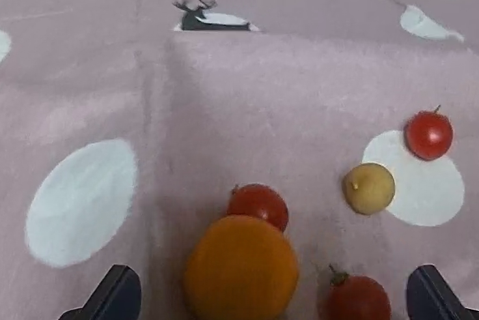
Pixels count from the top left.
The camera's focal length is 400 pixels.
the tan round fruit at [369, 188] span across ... 2.7 centimeters
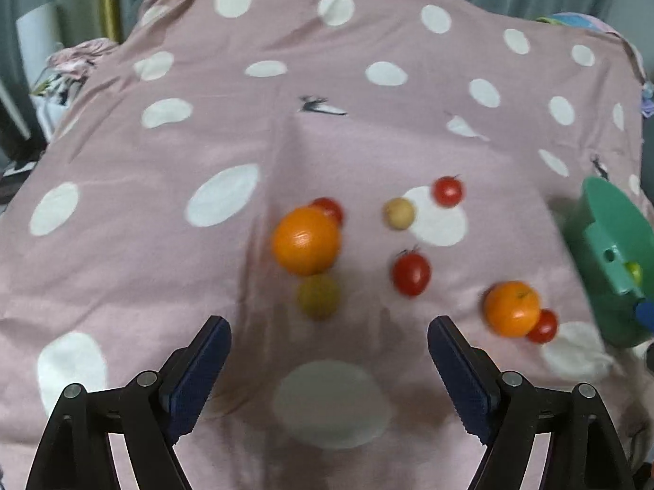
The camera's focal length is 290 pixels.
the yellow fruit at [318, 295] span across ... 2.6 centimeters
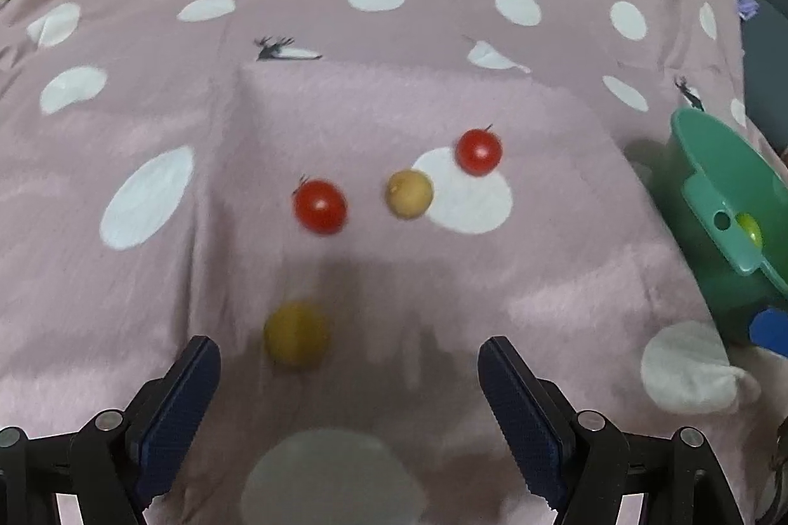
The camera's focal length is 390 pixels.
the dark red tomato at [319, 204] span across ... 2.7 centimeters
